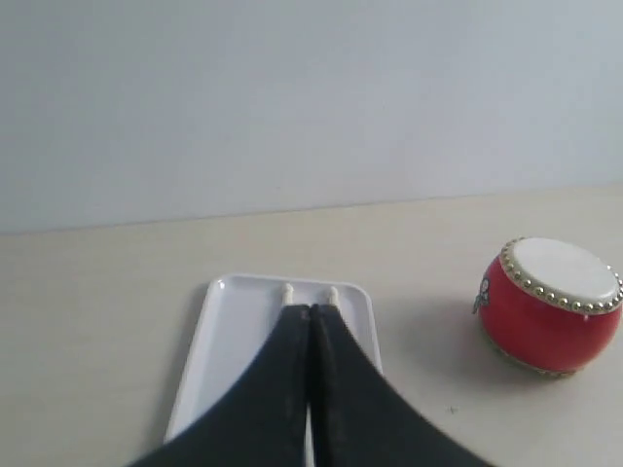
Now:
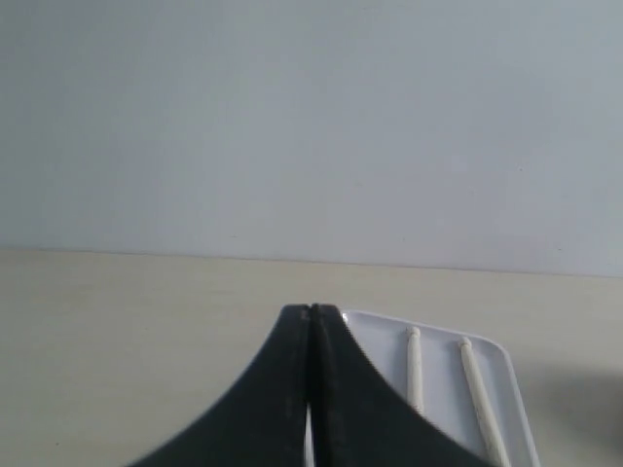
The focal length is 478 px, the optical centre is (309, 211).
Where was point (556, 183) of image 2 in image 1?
[413, 122]
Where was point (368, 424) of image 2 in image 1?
on the gripper
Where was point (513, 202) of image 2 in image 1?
[376, 144]
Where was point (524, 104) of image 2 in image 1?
[380, 51]
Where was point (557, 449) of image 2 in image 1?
[404, 384]
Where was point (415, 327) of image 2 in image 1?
[288, 284]
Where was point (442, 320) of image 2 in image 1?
[314, 269]
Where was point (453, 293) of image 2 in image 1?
[325, 236]
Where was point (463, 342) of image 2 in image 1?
[331, 293]
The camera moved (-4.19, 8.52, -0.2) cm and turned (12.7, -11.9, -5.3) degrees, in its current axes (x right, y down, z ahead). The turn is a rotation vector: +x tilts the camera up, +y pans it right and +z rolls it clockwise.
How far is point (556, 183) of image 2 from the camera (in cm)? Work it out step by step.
Match in image 1: (413, 122)
Lens distortion: small
Corrected for the turn = (413, 122) rotated by (-12.7, 11.9, 5.3) degrees = (525, 242)
Disparity in y = 242 − 183 = 59 px
Pixels from centre = 242 − 211 = 31 px
Depth = (focal length × move down − pixels from centre × move ahead) ÷ disparity = (478 × 8.52 − 31 × (-0.2)) ÷ 59 = (4072.56 − (-6.2)) ÷ 59 = 4078.76 ÷ 59 = 69.1 cm
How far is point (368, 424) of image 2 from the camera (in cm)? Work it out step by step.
Match in image 1: it moves with the camera, so can't triangulate
Depth ≈ 6.9 cm
